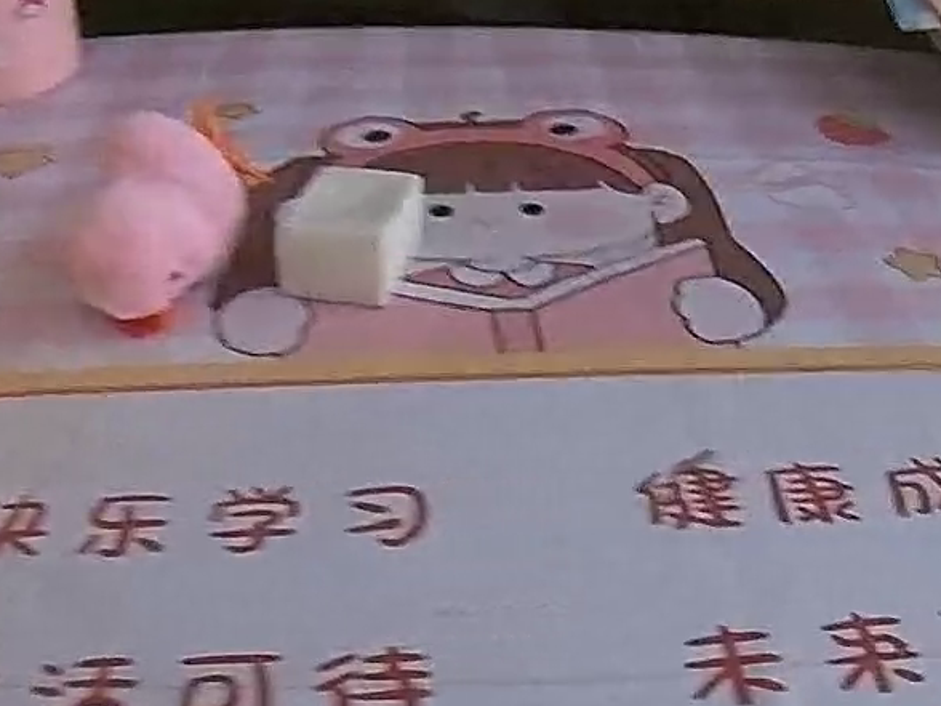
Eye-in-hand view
Input: Point to a pink plush toy.
Output: column 152, row 232
Input: The whitish cube is how far from the camera? Give it in mm.
Output: around 404 millimetres
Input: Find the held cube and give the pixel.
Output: not found
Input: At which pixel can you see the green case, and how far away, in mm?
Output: not in frame
